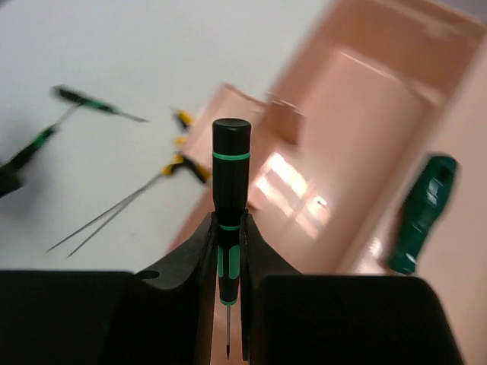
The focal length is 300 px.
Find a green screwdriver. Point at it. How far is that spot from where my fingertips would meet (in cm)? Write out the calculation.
Where the fingertips would meet: pixel (231, 220), depth ≈ 14.9 cm
Green screwdriver: pixel (424, 203), depth ≈ 21.7 cm
Ahead = object depth - fingertip depth = 21.7 - 14.9 = 6.8 cm
Right of the fingertips ≈ 14.0 cm
Down from the fingertips ≈ -0.4 cm
Distance = √(ahead² + right² + down²) = √(6.8² + 14.0² + (-0.4)²) = 15.6 cm
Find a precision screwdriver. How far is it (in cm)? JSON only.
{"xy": [230, 132], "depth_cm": 11.2}
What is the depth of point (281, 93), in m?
0.309
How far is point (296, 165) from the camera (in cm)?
38.5
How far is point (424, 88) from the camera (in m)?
0.371
